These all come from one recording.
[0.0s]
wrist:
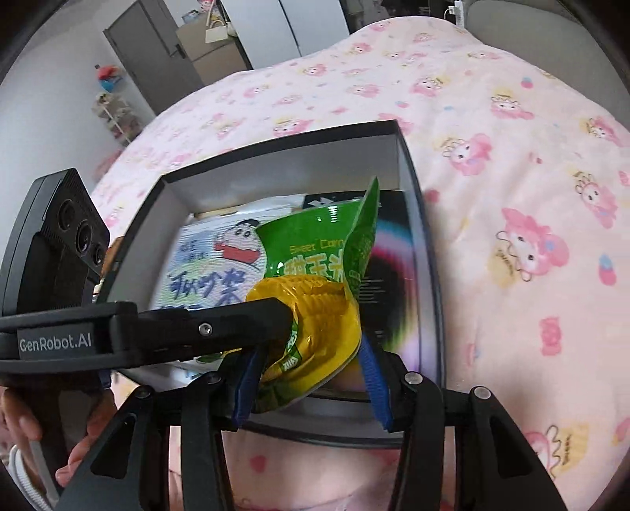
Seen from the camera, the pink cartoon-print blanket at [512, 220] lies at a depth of 17 cm.
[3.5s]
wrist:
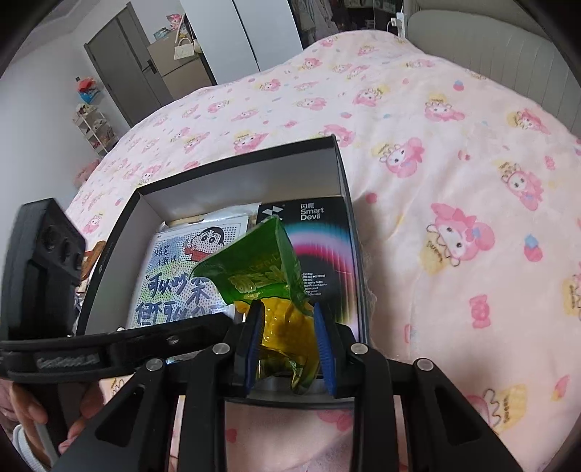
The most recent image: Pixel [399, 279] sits 20 cm from the camera.
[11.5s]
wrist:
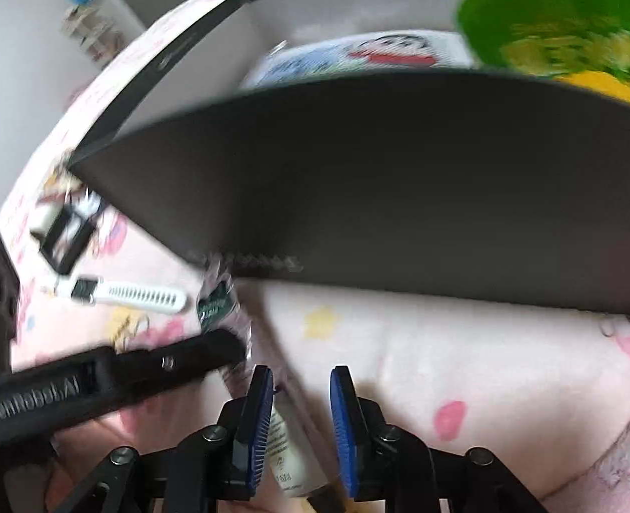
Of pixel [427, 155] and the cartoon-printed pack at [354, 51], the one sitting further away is the cartoon-printed pack at [354, 51].
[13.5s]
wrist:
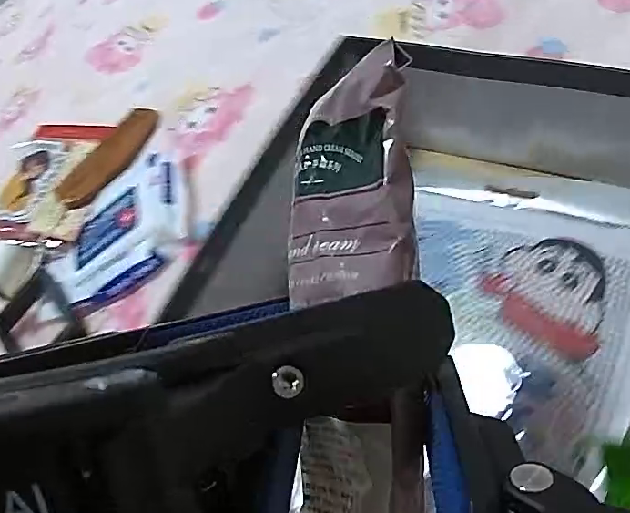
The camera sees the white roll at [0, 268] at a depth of 43 cm.
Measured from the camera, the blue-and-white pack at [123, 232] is 40 cm away.
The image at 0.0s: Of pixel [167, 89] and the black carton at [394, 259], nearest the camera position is the black carton at [394, 259].
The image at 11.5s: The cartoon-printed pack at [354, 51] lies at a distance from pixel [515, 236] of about 19 cm.
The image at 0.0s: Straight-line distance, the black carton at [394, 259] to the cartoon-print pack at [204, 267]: 19 cm.
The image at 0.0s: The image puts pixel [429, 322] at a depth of 12 cm.
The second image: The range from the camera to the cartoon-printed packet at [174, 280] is 24 cm.
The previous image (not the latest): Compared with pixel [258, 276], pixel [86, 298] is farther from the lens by 5 cm.
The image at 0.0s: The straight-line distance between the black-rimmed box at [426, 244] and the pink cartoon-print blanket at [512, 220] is 14 cm.
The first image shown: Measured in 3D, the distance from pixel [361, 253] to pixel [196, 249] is 21 cm.
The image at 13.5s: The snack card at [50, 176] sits 47 cm from the camera.
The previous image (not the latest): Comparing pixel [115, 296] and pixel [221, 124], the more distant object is pixel [115, 296].
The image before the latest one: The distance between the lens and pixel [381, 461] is 7 cm.
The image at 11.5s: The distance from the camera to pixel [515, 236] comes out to 9 cm.
